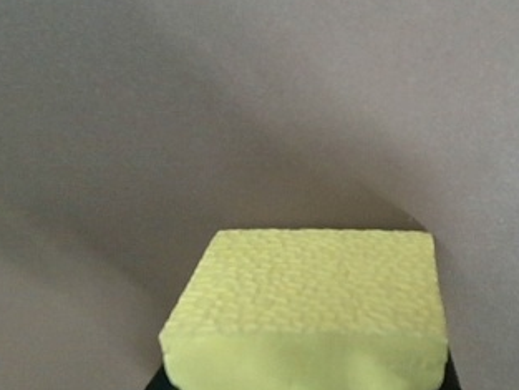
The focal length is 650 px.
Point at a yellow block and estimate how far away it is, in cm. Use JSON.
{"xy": [305, 336], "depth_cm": 12.5}
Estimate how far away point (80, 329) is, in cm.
19.2
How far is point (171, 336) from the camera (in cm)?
12.8
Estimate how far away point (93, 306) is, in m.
0.190
